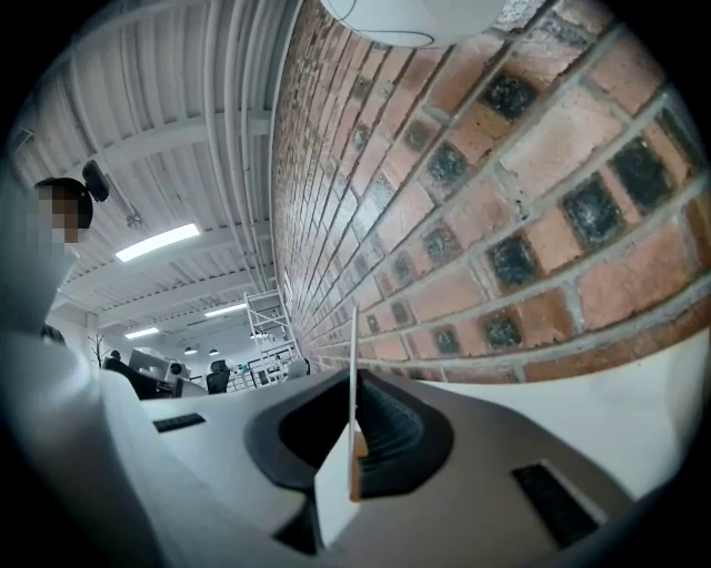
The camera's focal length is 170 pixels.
Prompt: How far away does pixel 370,350 sit from the point where this was shot? Tell me briefly.
Response: Looks like 41.0 centimeters.

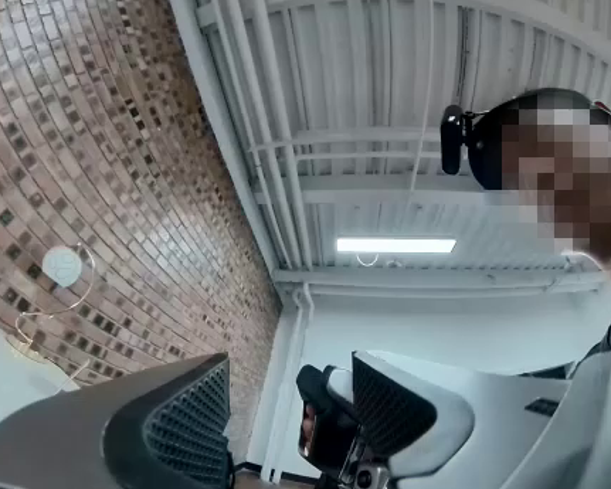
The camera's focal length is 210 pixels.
Prompt: How far away does pixel 389,170 sit from the point where this was shot? Tell me briefly.
Response: Looks like 207.7 centimeters.

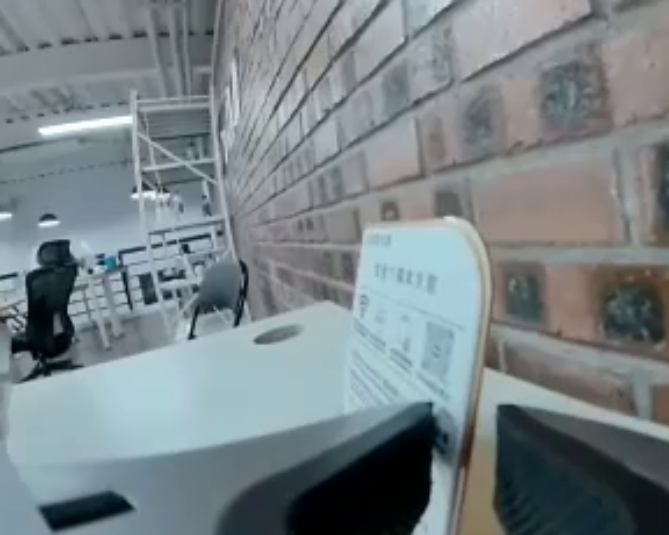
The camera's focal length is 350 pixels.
Prompt: How far away does pixel 551,45 sit from the point where this was shot? Tell me briefly.
Response: Looks like 13.9 centimeters.

